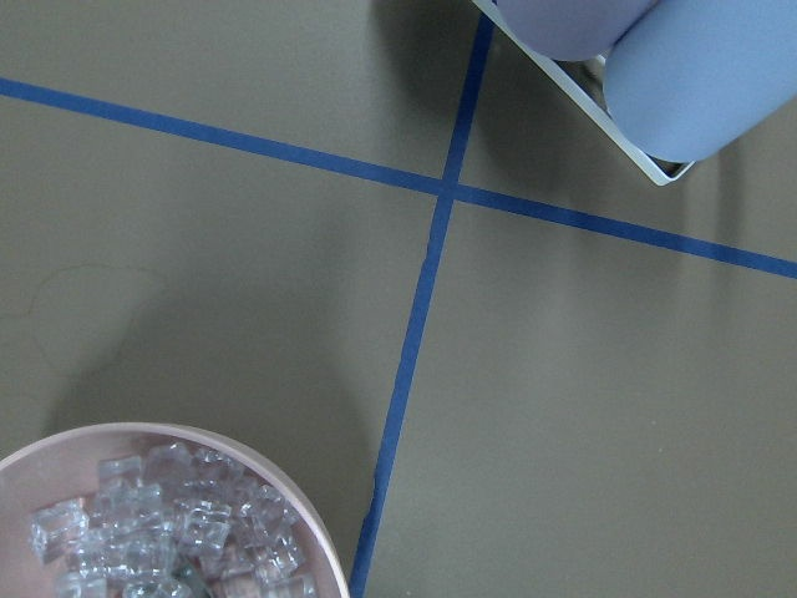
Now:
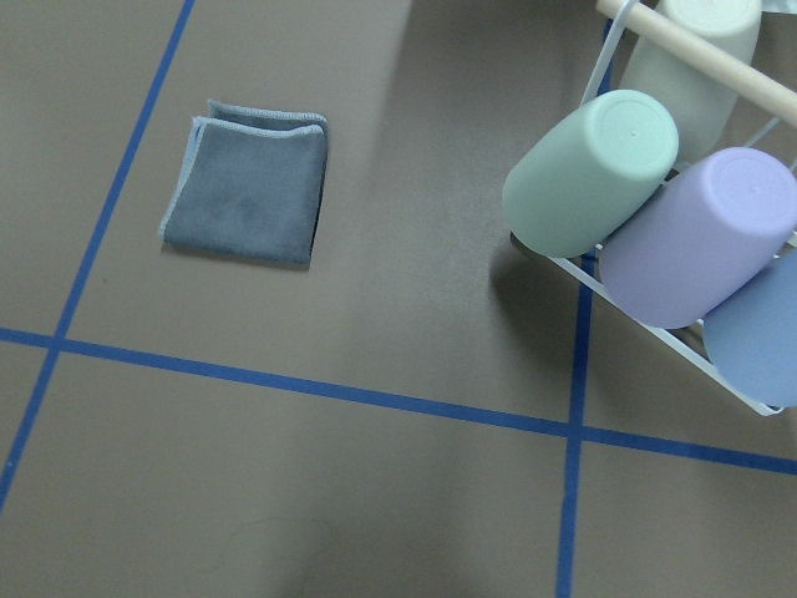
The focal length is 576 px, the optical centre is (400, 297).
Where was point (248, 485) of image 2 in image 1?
[66, 225]
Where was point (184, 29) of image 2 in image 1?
out of view
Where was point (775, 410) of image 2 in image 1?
[672, 177]
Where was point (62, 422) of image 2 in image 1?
out of view
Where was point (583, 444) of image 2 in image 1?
[455, 203]
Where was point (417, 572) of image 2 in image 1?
[257, 327]
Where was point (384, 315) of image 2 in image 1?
[237, 35]
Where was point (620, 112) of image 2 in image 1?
out of view
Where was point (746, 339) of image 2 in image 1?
[646, 67]
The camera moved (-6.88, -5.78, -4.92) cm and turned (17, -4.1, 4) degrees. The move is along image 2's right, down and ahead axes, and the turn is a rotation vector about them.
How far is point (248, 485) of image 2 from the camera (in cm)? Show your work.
Match in image 1: (66, 225)
Lens distortion: small
With the camera's turn undone = (66, 225) rotated by (-17, 4.1, -4) degrees = (117, 418)
Disparity in x = 117 - 248 = -131 px
Pixels from centre = 117 - 400 = -283 px
Depth = (focal length × move right - pixels from centre × move ahead) / disparity = (576 × (-6.88) - (-283) × (-4.92)) / (-131) = (-3962.88 - 1392.36) / (-131) = -5355.24 / (-131) = 40.9 cm
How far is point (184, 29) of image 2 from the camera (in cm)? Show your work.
Match in image 1: out of view, so can't triangulate
Estimated depth ≈ 54.7 cm
